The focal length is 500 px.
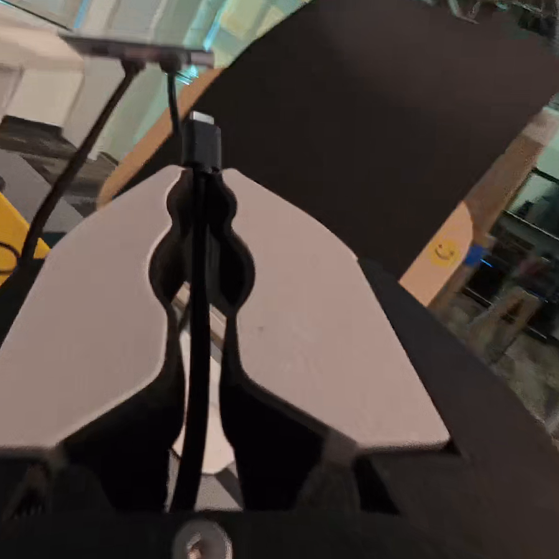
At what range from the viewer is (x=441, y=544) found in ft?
0.193

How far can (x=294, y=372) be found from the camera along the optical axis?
78mm

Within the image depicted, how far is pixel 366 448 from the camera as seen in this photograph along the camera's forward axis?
0.230 ft

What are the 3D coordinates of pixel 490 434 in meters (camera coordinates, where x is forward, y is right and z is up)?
(0.074, 0.026, -0.019)

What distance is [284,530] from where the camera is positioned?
0.188 feet

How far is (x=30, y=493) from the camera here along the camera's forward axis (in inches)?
2.40

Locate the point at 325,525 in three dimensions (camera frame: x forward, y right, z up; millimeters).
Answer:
(59, 4, -25)

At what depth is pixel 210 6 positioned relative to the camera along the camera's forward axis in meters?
4.073

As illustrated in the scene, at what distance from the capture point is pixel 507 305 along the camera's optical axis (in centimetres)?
375.7

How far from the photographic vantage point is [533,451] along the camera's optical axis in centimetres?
7.3

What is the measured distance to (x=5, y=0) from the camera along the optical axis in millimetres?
2646
